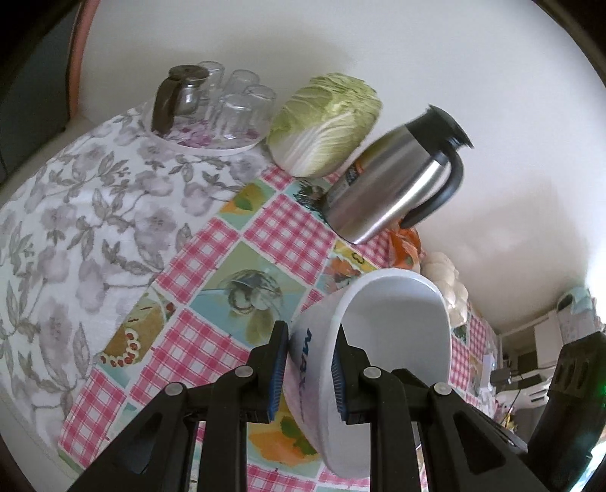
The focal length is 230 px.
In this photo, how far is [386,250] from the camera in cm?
46.6

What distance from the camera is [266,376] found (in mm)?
76

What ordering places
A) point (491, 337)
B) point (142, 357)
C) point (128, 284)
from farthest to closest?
point (491, 337) → point (128, 284) → point (142, 357)

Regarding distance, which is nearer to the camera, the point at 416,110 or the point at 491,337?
the point at 416,110

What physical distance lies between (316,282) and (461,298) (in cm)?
34.3

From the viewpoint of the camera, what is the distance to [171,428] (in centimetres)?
4.5

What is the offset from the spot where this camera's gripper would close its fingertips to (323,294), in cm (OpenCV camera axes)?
(2.4, 0.6, 20.3)

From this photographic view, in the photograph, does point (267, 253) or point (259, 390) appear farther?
point (267, 253)

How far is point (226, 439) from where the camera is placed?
0.149ft

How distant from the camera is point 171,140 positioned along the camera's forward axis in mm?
307

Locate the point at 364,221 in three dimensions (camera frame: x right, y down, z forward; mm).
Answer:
(97, -75, 377)

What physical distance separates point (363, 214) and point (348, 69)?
314 mm

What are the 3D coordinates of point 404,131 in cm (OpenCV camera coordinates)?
(13.9, -19.4, 27.1)

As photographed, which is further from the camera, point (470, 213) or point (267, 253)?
point (470, 213)

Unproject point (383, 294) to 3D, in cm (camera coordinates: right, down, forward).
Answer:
(5.0, 1.9, 14.6)

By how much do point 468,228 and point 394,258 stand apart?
0.265 metres

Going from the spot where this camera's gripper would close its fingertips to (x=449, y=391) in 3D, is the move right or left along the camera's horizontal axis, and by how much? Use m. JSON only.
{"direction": "right", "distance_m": 0.050}

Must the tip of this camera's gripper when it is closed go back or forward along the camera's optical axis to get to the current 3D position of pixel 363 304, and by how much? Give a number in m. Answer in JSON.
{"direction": "forward", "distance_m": 0.025}

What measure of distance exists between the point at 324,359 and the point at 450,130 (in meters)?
0.319

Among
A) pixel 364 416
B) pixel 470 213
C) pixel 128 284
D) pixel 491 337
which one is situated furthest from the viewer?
pixel 491 337

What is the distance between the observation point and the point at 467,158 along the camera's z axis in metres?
0.377

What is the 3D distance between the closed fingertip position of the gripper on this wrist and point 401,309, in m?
0.069

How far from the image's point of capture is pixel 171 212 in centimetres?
26.8

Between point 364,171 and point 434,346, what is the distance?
0.274 meters

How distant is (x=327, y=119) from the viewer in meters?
0.282

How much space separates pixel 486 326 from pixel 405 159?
66.6cm

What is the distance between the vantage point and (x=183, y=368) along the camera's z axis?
0.204 meters
